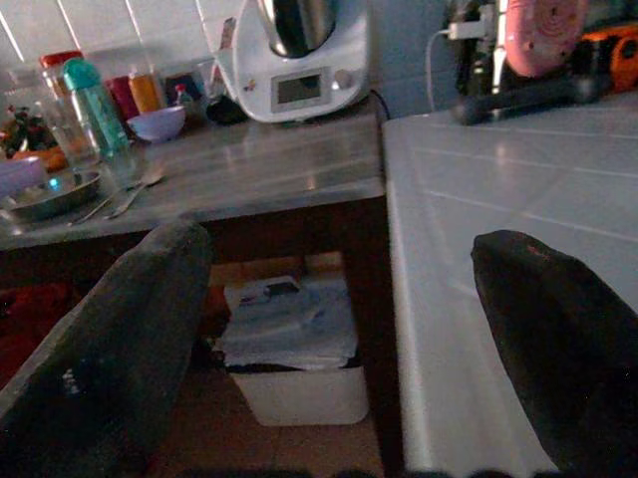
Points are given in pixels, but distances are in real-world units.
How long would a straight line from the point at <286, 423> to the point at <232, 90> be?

approx 86.5cm

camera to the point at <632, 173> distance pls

About 33.8cm from the camera.

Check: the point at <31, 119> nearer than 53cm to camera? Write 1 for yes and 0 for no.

0

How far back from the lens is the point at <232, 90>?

102.0cm.

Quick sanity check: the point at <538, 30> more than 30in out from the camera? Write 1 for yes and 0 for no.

0

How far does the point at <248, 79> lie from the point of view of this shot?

Around 83.9cm.

